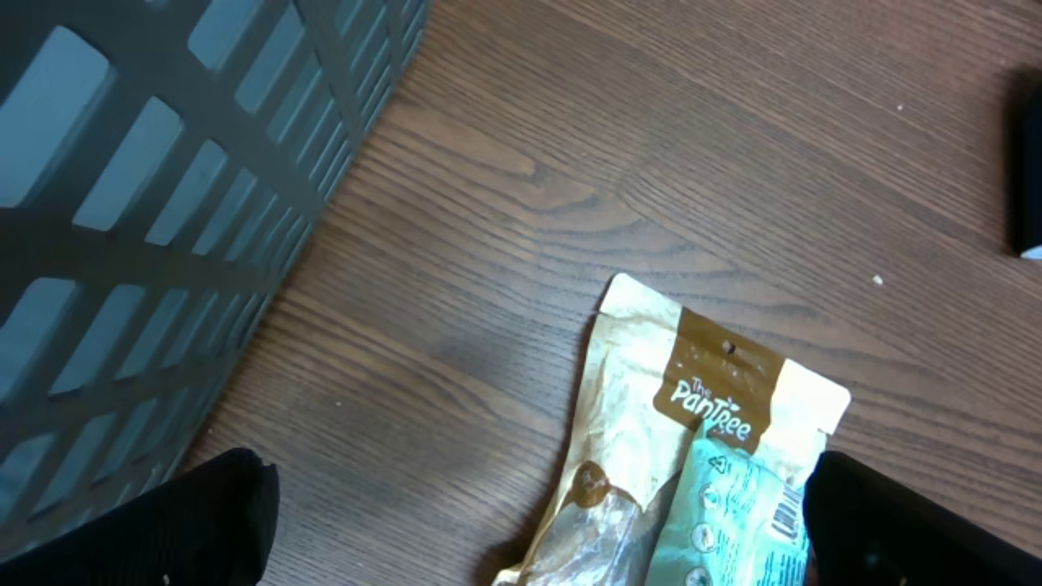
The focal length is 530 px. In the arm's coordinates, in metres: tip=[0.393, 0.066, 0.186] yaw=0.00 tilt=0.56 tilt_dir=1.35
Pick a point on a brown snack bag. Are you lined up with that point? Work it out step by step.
Brown snack bag: pixel (684, 391)
Where the gripper would land: (473, 387)
Error right in the image ≈ 0.110 m
Error up in the image ≈ 0.000 m
Image right, in the arm's axes = (cos(yaw), sin(yaw)) = (cos(0.00), sin(0.00)) = (1.000, 0.000)
Image up, in the arm's axes = (-sin(yaw), cos(yaw)) = (0.000, 1.000)
Move = error right × image right + error up × image up = 0.110 × (1.000, 0.000) + 0.000 × (0.000, 1.000) = (0.110, 0.000) m
Target = tip + move = (0.393, 0.066) + (0.110, 0.000) = (0.503, 0.066) m
Distance to move = √(0.110² + 0.000²) = 0.110 m
Lined up (within 0.02 m)? 0.110 ≥ 0.02, so no
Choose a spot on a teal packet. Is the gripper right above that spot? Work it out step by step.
Teal packet: pixel (733, 521)
Where the gripper would land: (473, 387)
Error right in the image ≈ 0.124 m
Error up in the image ≈ -0.060 m
Image right, in the arm's axes = (cos(yaw), sin(yaw)) = (cos(0.00), sin(0.00)) = (1.000, 0.000)
Image up, in the arm's axes = (-sin(yaw), cos(yaw)) = (0.000, 1.000)
Move = error right × image right + error up × image up = 0.124 × (1.000, 0.000) + (-0.060) × (0.000, 1.000) = (0.124, -0.060) m
Target = tip + move = (0.393, 0.066) + (0.124, -0.060) = (0.517, 0.006) m
Distance to move = √(0.124² + (-0.060)²) = 0.138 m
Lined up (within 0.02 m)? 0.138 ≥ 0.02, so no
